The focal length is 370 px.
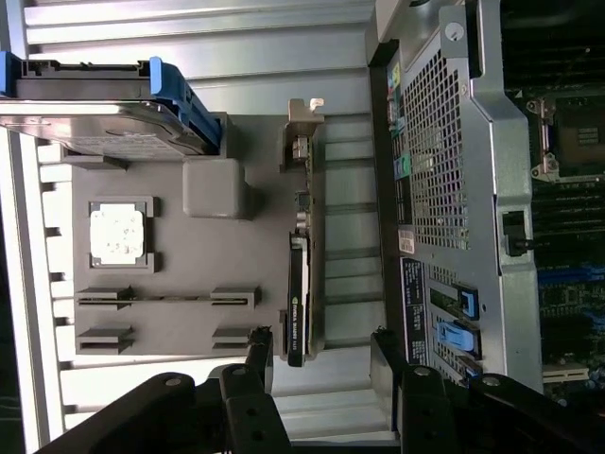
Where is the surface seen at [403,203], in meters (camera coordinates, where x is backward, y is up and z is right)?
(-0.295, 0.022, 0.081)

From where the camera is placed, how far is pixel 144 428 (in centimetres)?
8.4

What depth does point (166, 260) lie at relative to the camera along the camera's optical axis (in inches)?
12.66

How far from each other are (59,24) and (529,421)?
0.42 metres

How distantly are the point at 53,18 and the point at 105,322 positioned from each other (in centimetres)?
27.0

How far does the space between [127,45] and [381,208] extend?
26.4 centimetres

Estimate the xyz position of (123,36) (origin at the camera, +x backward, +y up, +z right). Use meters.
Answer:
(-0.324, 0.172, -0.157)

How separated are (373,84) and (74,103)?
0.23 metres

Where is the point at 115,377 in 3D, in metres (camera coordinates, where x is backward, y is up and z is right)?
(-0.333, -0.132, -0.168)

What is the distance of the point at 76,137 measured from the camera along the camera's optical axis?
0.22 m

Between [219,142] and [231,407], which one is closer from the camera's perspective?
[231,407]

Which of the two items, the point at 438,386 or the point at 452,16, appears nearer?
the point at 438,386

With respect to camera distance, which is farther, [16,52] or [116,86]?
[16,52]

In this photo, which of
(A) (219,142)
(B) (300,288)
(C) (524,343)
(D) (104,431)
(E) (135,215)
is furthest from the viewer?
(E) (135,215)

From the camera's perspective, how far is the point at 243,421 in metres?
0.08

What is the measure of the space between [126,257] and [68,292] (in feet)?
0.24

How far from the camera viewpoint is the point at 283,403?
331 mm

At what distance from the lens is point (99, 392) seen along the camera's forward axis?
1.097 ft

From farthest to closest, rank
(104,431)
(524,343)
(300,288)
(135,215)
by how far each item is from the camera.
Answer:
(135,215)
(300,288)
(524,343)
(104,431)

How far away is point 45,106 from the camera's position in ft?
0.57

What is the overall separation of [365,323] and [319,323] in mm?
41

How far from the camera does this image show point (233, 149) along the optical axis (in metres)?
0.31

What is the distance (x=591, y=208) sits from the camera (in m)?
0.31
